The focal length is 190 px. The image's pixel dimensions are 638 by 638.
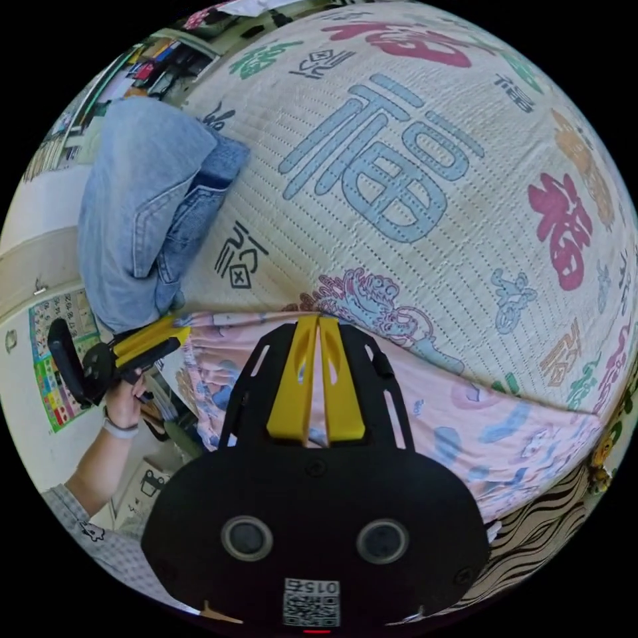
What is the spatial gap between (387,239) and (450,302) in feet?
0.171

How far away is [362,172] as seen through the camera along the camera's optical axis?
0.282 ft

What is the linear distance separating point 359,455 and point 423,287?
0.091 metres

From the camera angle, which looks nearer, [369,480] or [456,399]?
[369,480]

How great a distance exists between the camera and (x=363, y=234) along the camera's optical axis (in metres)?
0.102

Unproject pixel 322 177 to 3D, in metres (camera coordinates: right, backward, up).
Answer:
(0.001, -0.094, 0.089)

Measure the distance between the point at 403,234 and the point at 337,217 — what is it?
0.130 feet

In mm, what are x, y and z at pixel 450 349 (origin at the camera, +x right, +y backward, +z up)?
(82, -103, -16)

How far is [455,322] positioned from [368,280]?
5.9 centimetres

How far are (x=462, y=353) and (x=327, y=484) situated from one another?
0.109m

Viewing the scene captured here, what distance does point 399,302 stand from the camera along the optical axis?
10.7 centimetres

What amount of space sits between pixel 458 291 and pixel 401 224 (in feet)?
0.164

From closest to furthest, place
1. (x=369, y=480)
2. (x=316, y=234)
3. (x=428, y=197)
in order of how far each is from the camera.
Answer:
(x=369, y=480)
(x=428, y=197)
(x=316, y=234)

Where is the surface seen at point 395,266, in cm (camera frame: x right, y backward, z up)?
(4.3, -10.0, 3.3)

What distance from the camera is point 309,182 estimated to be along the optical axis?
9.8cm

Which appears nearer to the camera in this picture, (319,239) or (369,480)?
(369,480)

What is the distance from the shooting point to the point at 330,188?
96mm

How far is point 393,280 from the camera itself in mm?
104

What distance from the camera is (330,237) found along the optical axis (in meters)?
0.108

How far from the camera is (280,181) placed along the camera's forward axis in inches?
4.10

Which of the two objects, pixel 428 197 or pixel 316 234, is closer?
pixel 428 197

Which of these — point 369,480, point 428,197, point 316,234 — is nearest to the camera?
point 369,480

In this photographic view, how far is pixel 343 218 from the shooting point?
10.1 cm
